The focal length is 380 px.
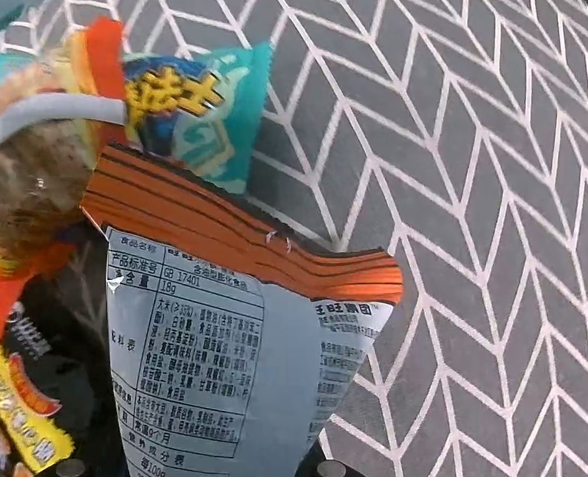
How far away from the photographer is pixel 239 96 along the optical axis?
13.9 centimetres

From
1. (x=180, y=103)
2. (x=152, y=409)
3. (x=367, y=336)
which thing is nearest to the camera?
(x=152, y=409)

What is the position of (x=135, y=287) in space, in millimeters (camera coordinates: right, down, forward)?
(-27, 8, 61)

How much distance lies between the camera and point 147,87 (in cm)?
12.9

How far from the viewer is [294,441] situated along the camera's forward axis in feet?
0.223

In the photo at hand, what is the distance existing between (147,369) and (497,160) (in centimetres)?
16.4

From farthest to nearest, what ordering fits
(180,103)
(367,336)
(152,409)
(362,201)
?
(362,201) → (180,103) → (367,336) → (152,409)

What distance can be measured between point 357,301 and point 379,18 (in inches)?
5.99

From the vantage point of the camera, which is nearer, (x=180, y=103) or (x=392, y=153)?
(x=180, y=103)

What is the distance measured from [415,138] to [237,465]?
143mm

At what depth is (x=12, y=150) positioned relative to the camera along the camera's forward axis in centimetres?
9.3

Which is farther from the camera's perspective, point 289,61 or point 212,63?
point 289,61

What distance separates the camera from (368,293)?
8.9 cm

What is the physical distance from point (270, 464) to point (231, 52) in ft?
0.471

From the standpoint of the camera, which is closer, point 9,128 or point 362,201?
point 9,128

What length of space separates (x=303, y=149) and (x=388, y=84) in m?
0.053

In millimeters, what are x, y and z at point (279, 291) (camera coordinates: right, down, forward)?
(-3, 11, 77)

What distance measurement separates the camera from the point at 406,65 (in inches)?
6.44

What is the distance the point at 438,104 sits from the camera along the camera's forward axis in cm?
16.0

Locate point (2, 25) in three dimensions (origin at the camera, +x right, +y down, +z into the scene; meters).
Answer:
(-0.902, -0.801, 0.888)

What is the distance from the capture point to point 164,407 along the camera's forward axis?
5.9 centimetres

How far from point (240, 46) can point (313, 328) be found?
0.147m

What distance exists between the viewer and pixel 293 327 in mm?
74
